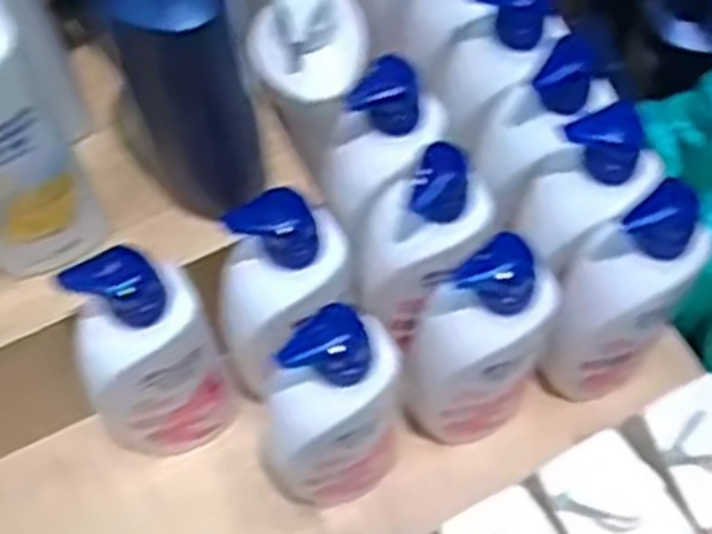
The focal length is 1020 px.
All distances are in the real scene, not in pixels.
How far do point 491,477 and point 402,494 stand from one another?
0.064m

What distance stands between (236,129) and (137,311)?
0.114 m

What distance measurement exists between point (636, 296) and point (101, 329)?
0.301m

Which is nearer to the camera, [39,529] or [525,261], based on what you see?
[525,261]

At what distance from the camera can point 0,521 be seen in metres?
0.701

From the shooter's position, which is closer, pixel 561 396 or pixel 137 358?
pixel 137 358

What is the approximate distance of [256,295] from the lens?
590mm

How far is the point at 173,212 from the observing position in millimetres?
611

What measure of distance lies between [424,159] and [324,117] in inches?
3.72

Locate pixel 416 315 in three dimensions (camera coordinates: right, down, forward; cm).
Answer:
(3.7, 2.9, 61.4)

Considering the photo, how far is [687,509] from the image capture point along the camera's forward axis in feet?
2.004

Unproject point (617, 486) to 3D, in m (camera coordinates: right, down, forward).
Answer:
(0.155, 0.130, 0.600)

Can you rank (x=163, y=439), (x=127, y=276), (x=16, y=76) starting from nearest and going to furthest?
(x=16, y=76) < (x=127, y=276) < (x=163, y=439)

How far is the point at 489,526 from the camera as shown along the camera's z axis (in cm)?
60.9

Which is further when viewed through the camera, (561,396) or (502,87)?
(561,396)

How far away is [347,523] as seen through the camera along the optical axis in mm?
671

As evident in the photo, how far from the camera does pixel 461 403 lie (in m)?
0.628

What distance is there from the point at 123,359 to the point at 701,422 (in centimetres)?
35.2

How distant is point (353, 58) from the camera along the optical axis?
2.078 feet

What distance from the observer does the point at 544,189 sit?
0.603 metres

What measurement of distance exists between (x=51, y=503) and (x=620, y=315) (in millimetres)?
408

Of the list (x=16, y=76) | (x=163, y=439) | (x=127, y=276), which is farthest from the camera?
(x=163, y=439)

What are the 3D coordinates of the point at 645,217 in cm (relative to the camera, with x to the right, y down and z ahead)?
(15.1, -2.6, 52.8)
